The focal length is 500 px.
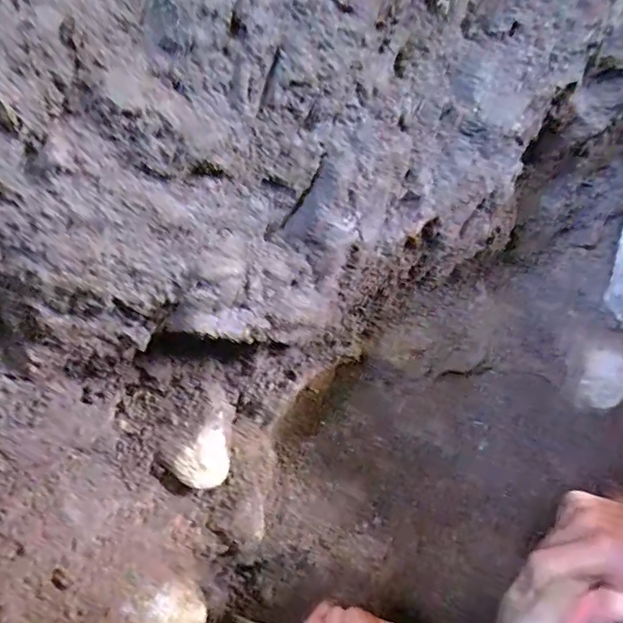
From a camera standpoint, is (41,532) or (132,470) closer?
(41,532)

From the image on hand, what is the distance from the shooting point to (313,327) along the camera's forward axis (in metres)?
0.43

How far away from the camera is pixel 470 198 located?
458mm

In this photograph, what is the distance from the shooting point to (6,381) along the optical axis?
353 mm

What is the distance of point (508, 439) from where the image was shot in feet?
2.00

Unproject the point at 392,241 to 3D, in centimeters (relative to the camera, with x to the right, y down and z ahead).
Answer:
(6.9, -6.0, 43.2)

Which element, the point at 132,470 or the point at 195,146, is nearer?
the point at 195,146

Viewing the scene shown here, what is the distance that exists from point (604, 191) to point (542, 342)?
0.23 meters

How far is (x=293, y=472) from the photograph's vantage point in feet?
1.72

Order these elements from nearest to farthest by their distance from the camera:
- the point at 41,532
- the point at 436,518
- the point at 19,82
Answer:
the point at 19,82 < the point at 41,532 < the point at 436,518

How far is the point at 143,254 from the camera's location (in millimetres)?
320

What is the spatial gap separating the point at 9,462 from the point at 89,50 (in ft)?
0.95

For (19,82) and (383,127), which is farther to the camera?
(383,127)

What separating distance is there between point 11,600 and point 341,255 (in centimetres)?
32.1

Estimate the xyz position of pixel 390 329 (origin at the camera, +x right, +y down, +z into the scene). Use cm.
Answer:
(8.6, 2.0, 54.9)

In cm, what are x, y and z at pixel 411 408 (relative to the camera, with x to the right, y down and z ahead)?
(11.5, 11.2, 58.3)

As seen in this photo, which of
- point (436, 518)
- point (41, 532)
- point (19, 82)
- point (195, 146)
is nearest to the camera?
point (19, 82)

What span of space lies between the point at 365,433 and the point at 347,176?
318mm

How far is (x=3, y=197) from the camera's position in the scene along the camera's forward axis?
0.911ft

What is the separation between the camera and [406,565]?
20.06 inches

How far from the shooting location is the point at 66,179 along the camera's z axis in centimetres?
28.5

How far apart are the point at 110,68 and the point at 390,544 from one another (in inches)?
19.00

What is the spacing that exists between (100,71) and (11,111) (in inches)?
1.96
